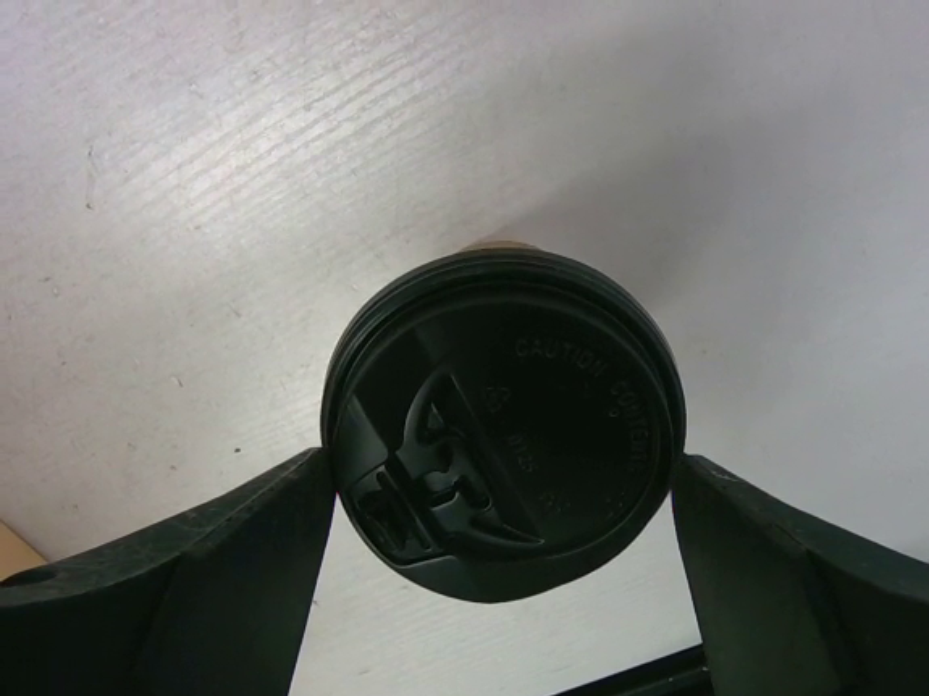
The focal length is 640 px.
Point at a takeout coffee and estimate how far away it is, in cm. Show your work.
Location: (504, 428)
Endpoints: (335, 488), (669, 355)
Size in the image = sqrt((669 - 335)^2 + (488 - 355)^2) = 360 px
Physical size ≈ 8.2 cm
Depth = focal length * physical size / size in the image = 640 * 8.2 / 360 = 14.6 cm
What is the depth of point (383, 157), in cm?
21.4
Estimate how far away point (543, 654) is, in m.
0.31
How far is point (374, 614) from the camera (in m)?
0.29
